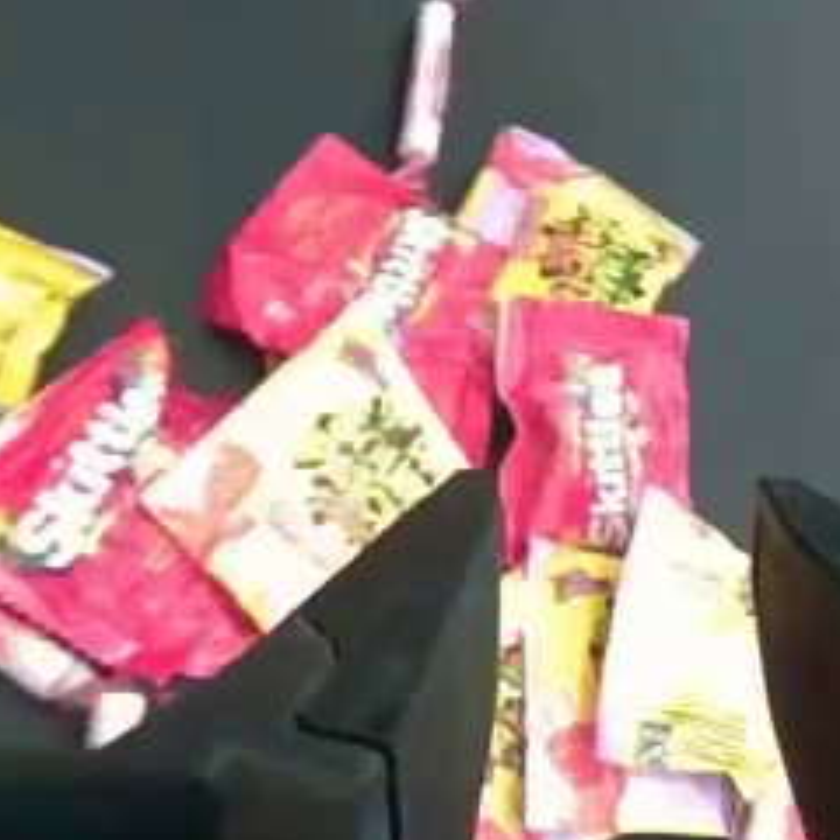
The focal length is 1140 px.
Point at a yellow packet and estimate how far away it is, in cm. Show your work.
Location: (680, 698)
Edge pixels: (682, 767), (721, 536)
Span in pixels = sqrt((721 - 682)^2 + (767 - 536)^2) = 234 px
Physical span ≈ 7.2 cm
Depth = focal length * physical span / span in pixels = 1140 * 7.2 / 234 = 35.1 cm
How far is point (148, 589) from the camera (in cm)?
27.5
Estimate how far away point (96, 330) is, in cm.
31.0
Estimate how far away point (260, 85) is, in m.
0.365
